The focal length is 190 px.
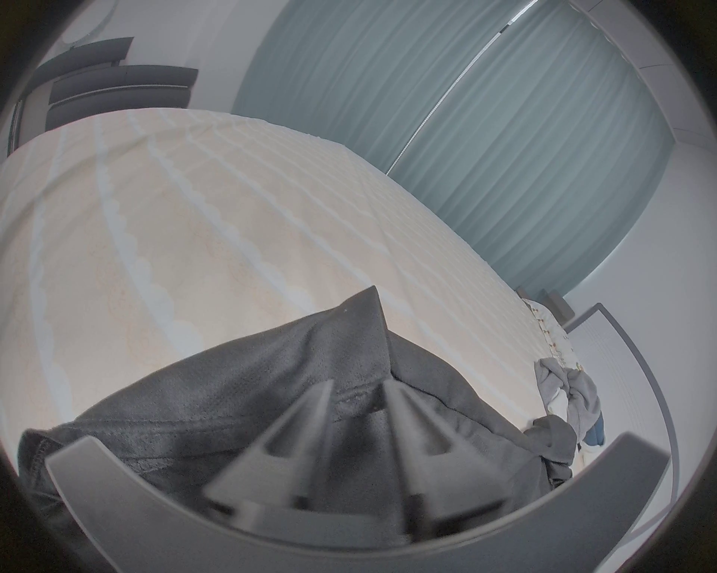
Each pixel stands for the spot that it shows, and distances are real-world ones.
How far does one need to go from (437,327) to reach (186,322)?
228 mm

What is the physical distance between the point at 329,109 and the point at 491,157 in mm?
1143

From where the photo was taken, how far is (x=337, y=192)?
32.8cm

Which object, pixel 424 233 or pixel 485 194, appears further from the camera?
pixel 485 194

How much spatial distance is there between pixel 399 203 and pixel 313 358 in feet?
1.95

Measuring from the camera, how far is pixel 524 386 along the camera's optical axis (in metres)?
0.25

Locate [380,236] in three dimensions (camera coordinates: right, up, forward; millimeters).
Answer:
(36, 76, 293)

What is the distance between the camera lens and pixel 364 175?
1.940 ft

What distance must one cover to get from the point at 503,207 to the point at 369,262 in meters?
1.34

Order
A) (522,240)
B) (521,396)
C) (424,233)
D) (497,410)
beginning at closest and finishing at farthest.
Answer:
(497,410)
(521,396)
(424,233)
(522,240)

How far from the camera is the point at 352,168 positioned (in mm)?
579

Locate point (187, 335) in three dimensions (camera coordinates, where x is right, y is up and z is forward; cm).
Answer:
(-8.9, -2.6, 8.0)

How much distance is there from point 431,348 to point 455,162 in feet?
4.31

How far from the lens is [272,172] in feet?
0.82

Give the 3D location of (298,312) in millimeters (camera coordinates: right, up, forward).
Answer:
(-41, -18, 130)

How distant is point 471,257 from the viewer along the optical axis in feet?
2.37

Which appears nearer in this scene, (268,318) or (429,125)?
(268,318)

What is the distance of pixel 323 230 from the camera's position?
0.712 ft

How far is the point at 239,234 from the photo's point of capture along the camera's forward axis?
0.470 feet

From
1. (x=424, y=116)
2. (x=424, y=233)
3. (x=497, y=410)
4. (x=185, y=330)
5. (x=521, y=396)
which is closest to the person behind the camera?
(x=185, y=330)

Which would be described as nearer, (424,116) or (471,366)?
(471,366)

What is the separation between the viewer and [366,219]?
313 mm

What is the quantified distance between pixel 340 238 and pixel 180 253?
162 mm
